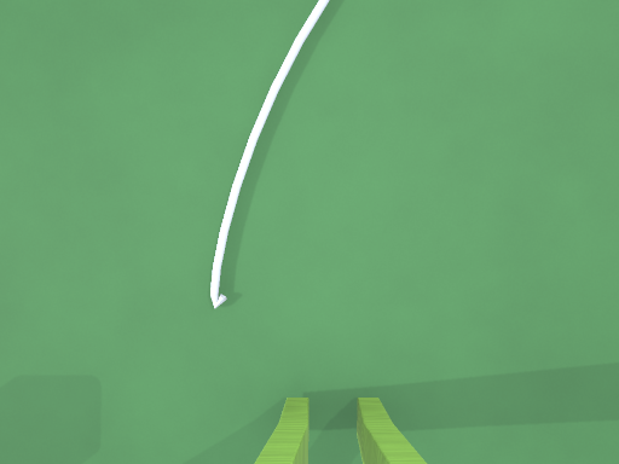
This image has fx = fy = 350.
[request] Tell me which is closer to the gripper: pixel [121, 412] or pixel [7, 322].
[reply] Pixel [121, 412]
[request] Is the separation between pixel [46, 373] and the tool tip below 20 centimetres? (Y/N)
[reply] Y
